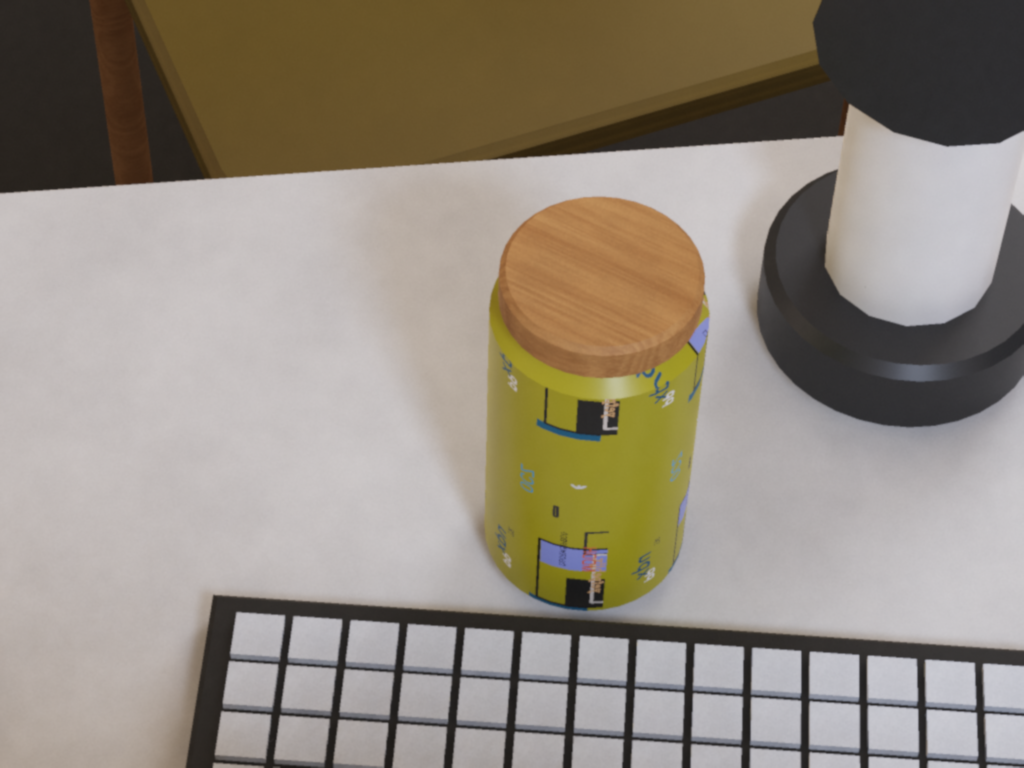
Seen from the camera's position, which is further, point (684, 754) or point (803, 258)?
point (803, 258)

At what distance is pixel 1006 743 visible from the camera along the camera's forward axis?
894 mm

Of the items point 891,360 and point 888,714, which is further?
point 891,360

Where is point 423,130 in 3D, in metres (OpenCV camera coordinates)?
(-0.050, -0.144, 1.576)

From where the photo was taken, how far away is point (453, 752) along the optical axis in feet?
2.923

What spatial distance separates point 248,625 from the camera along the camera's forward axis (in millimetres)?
915

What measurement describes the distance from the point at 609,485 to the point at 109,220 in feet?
0.865

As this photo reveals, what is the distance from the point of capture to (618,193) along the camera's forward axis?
105.5 centimetres

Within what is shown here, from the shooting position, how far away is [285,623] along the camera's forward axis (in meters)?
0.919

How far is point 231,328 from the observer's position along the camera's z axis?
1012mm

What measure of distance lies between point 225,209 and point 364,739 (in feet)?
0.809

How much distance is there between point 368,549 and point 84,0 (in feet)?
4.614

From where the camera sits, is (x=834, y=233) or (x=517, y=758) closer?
(x=517, y=758)

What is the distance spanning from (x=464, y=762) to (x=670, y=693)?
0.236 ft

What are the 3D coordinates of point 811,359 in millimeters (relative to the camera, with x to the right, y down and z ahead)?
(106, -9, 979)

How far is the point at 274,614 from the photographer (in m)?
0.921

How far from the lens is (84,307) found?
3.336ft

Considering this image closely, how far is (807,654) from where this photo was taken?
0.916 meters

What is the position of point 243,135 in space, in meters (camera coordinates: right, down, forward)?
(-0.152, -0.141, 1.571)

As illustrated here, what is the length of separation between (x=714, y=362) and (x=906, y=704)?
6.37 inches

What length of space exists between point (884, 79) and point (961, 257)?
0.336 ft
